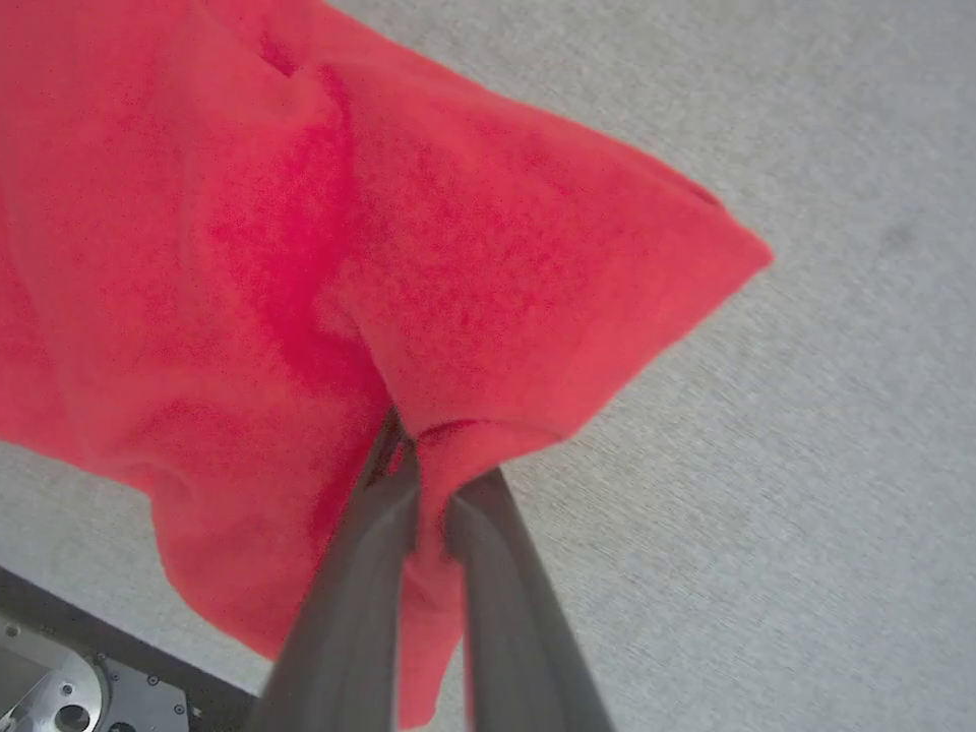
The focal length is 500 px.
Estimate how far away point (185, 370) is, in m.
0.14
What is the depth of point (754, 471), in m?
0.19
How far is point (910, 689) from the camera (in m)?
0.21
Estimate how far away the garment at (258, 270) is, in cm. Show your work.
Physical size ~ 15.1 cm
Edges: (129, 484), (394, 45)
Apparent size = sqrt((394 - 129)**2 + (484 - 45)**2) = 513 px
Depth = focal length * physical size / apparent size = 500 * 15.1 / 513 = 14.7 cm
